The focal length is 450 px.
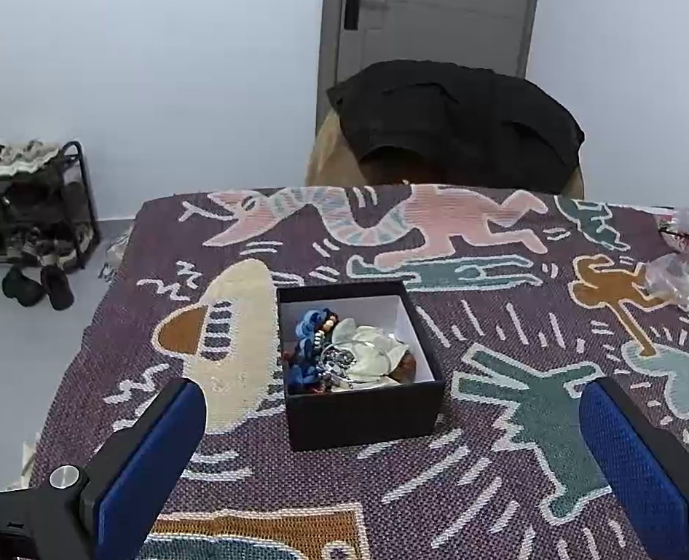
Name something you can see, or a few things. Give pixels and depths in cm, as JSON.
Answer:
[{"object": "patterned tablecloth", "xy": [487, 530], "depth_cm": 24.6}, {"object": "black jacket", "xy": [458, 121], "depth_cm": 76.0}, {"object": "black open box", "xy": [365, 402], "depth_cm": 27.8}]

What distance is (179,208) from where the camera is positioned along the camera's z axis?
55.1 centimetres

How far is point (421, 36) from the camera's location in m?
1.57

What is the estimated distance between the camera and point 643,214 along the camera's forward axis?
0.62 meters

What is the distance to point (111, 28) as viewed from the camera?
1.38 metres

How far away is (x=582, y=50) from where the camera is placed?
50.34 inches

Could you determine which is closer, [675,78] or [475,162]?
[475,162]

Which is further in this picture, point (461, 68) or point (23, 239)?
point (23, 239)

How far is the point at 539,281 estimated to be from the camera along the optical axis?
1.570ft

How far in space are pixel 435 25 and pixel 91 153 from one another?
1.53 m

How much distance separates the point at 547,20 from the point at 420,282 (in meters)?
1.61

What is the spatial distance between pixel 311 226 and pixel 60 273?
147.9 cm

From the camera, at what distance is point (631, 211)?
622 millimetres

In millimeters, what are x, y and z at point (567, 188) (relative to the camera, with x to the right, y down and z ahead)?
(408, -165, 742)

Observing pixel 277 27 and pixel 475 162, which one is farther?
pixel 277 27

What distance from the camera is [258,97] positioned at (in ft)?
5.43

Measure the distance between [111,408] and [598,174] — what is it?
1498 mm

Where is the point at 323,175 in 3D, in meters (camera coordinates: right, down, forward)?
(-0.038, -0.182, 0.773)
